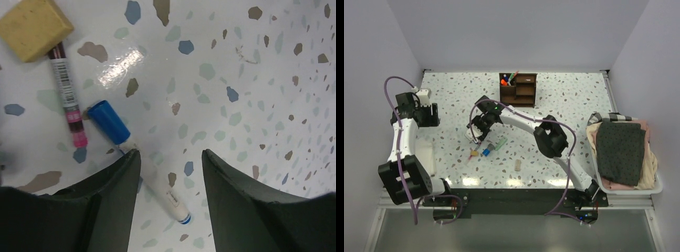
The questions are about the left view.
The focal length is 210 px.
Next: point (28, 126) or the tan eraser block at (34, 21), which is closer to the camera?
The tan eraser block at (34, 21).
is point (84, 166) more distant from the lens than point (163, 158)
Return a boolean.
False
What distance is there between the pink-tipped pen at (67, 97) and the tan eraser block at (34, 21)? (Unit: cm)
Roughly 4.4 centimetres.
